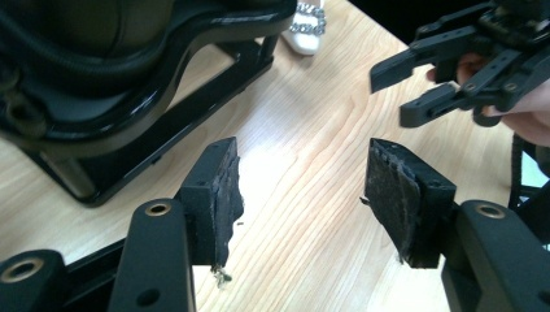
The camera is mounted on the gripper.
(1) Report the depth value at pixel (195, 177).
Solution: 78 mm.
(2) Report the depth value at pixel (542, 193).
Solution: 361 mm.
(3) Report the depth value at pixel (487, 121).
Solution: 270 mm.
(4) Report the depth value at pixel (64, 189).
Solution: 227 mm.
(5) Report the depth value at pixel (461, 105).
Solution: 202 mm.
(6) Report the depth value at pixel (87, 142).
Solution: 155 mm.
